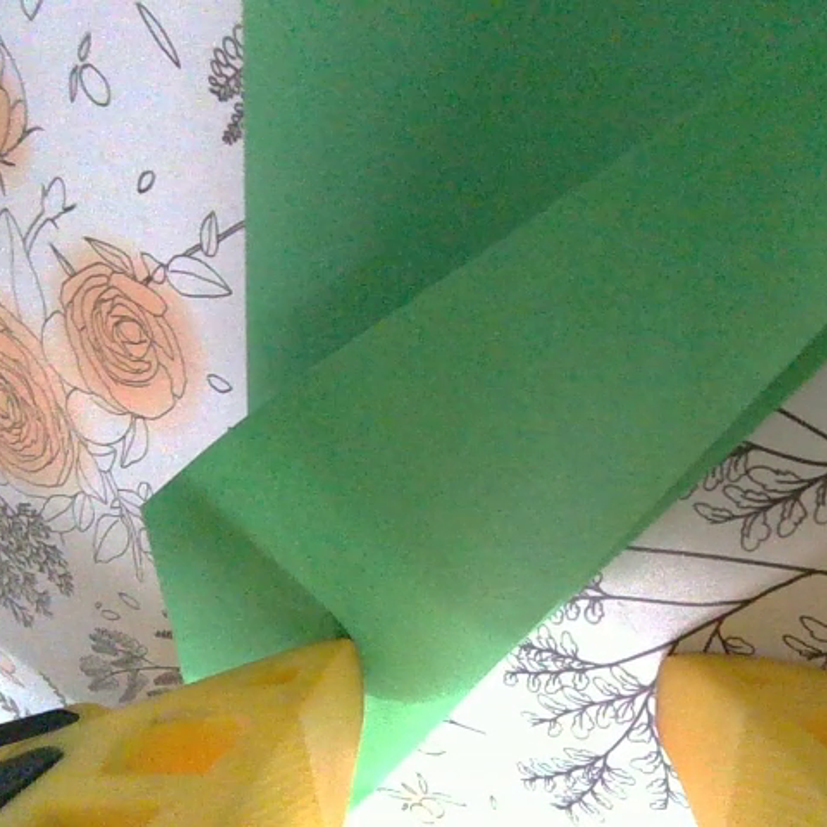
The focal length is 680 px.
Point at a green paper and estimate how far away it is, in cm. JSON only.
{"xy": [448, 474], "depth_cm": 8.3}
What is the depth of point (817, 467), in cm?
7.1
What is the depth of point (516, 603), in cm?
8.8
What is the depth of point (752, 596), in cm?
8.0
